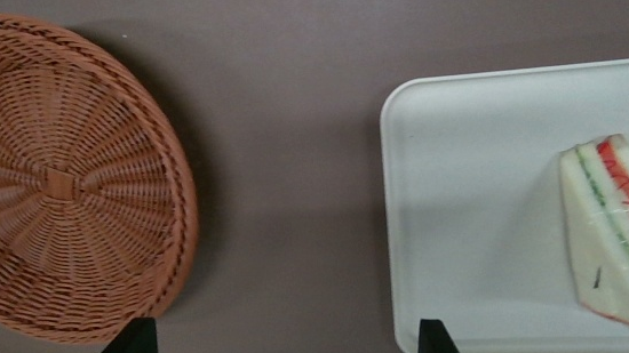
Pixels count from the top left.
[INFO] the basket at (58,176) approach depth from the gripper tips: 25.1 cm.
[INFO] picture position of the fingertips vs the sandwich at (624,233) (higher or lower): Lower.
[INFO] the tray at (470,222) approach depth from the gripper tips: 22.1 cm.
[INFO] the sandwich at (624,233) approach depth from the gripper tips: 14.8 cm.
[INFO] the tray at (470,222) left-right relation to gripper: Right.
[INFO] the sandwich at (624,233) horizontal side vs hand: Right.
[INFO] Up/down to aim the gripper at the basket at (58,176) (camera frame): Up.
